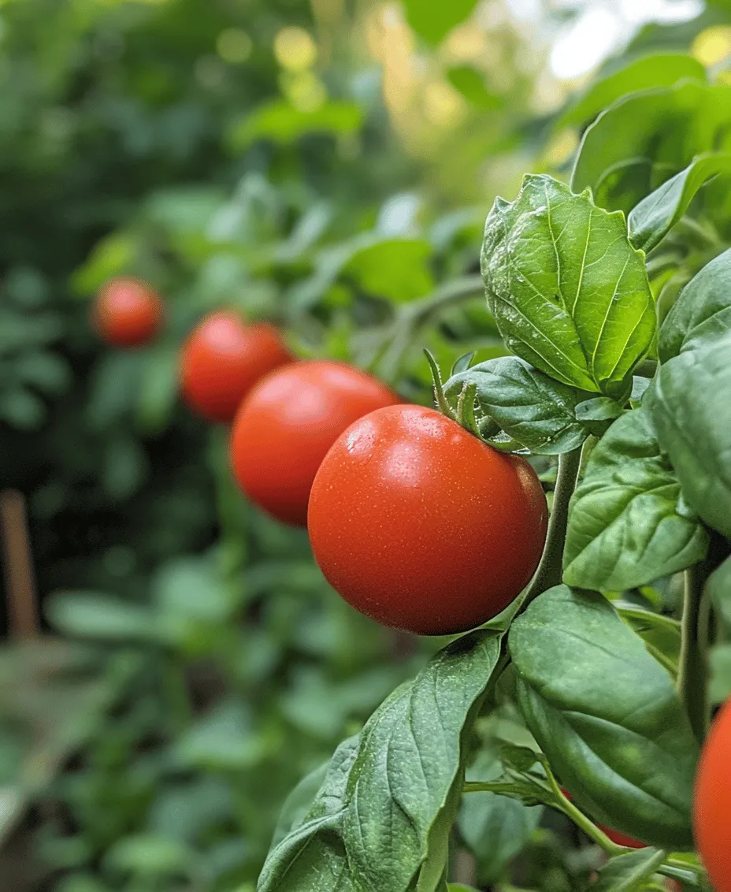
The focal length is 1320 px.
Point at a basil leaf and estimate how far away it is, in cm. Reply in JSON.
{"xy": [606, 715], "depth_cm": 26.8}
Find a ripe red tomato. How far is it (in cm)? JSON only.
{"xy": [425, 522], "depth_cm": 31.8}
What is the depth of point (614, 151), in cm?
39.4
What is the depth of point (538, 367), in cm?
30.8
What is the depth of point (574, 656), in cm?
27.6
